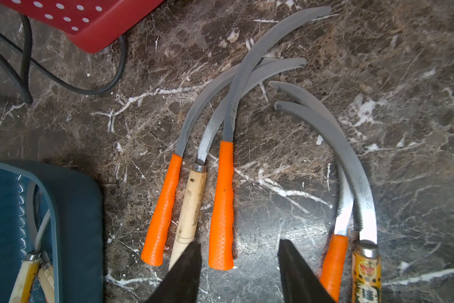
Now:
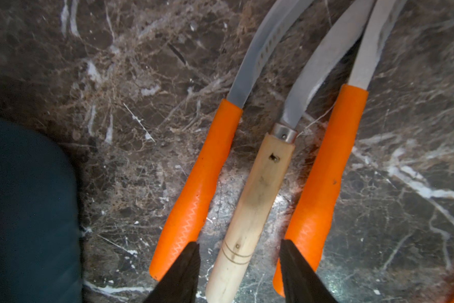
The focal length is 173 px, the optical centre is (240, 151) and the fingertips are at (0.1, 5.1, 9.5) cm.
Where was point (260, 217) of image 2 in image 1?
[189, 213]
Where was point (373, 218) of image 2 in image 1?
[260, 212]
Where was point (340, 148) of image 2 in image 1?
[224, 172]
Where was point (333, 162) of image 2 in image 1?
[221, 179]
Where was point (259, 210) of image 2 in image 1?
[188, 209]
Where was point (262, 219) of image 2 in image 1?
[190, 214]
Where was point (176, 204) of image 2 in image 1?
[154, 212]
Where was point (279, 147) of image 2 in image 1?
[194, 174]
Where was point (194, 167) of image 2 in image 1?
[162, 190]
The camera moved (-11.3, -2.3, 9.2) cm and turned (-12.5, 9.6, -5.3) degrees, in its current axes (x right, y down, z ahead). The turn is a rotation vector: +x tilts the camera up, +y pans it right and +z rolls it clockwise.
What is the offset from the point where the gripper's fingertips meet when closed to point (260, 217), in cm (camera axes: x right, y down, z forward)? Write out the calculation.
In image 1: (189, 213)
Lens distortion: small
With the camera's turn undone = (189, 213) rotated by (12.5, -9.6, 5.3) degrees = (155, 169)
Disparity in x = 155 - 260 = -105 px
Pixels from centre = 155 - 240 = -85 px
Depth = (focal length * move right - pixels from centre * move ahead) / disparity = (173 * (-11.3) - (-85) * 9.2) / (-105) = (-1954.9 - (-782)) / (-105) = -1172.9 / (-105) = 11.2 cm
Right of the camera ≈ 1.3 cm
Down from the camera ≈ 4.0 cm
From the fingertips = (right, down, depth) - fingertips = (1.3, 4.0, 11.2) - (0.1, 5.1, 9.5) = (1.2, -1.1, 1.7) cm
If I closed now, would that point be between the fingertips? no
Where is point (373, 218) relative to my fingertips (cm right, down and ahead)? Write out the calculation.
In image 1: (260, 212)
Lens distortion: small
With the camera's turn undone = (260, 212) rotated by (12.5, -9.6, 5.3) degrees = (227, 172)
Disparity in x = 227 - 373 = -146 px
Pixels from centre = 227 - 240 = -13 px
Depth = (focal length * move right - pixels from centre * move ahead) / disparity = (173 * (-11.3) - (-13) * 9.2) / (-146) = (-1954.9 - (-119.6)) / (-146) = -1835.3 / (-146) = 12.6 cm
Right of the camera ≈ 9.8 cm
Down from the camera ≈ 4.5 cm
From the fingertips = (right, down, depth) - fingertips = (9.8, 4.5, 12.6) - (0.1, 5.1, 9.5) = (9.7, -0.6, 3.1) cm
If I closed now, would that point be between the fingertips? no
